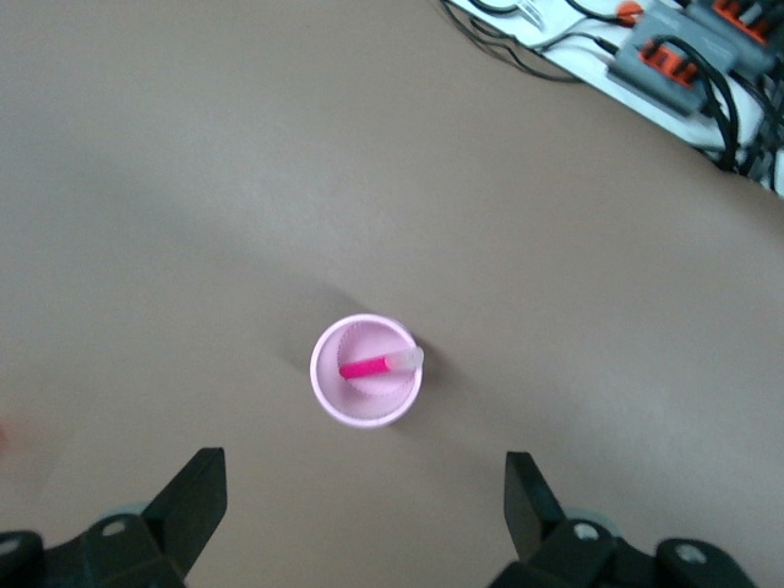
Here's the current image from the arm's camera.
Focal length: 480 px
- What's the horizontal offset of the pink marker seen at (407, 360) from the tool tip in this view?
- Roughly 0.019 meters right.
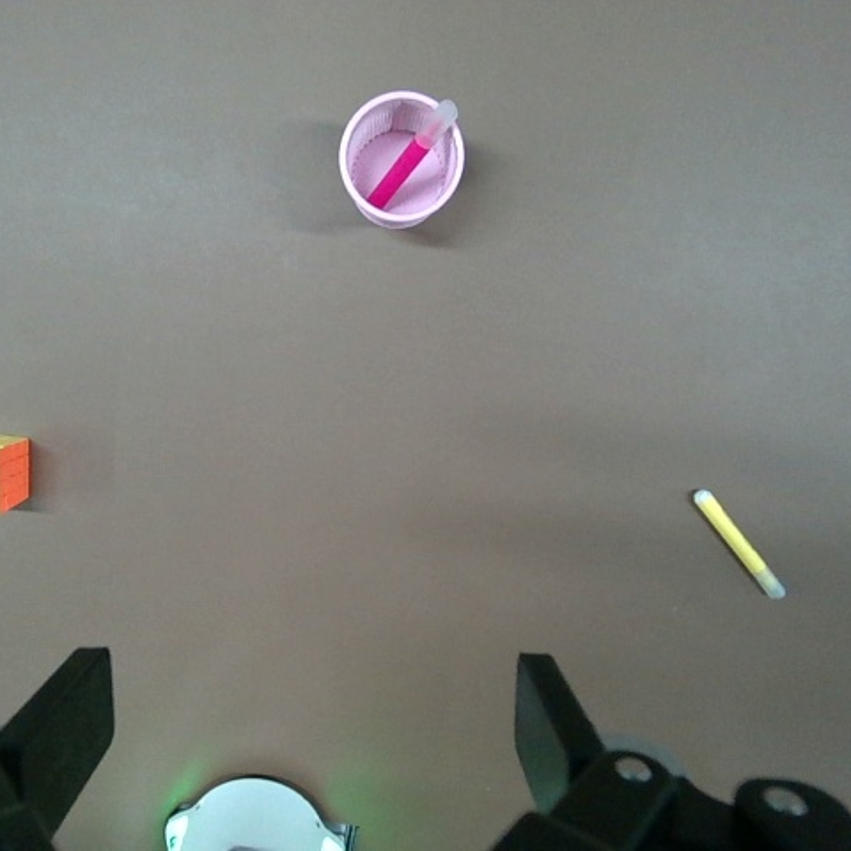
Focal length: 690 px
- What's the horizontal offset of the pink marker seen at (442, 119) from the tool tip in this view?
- Roughly 0.069 meters right.
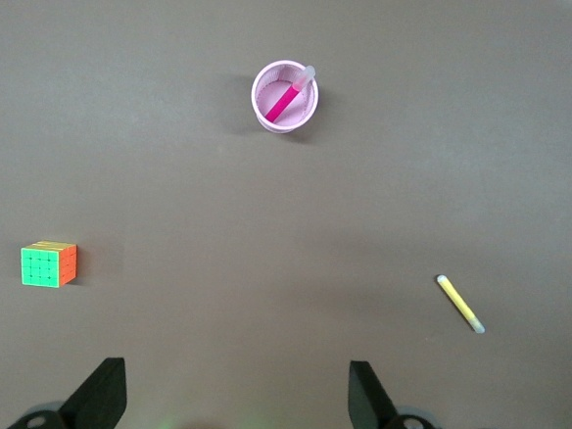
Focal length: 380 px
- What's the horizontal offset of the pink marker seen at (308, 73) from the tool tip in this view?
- Roughly 0.070 meters right.
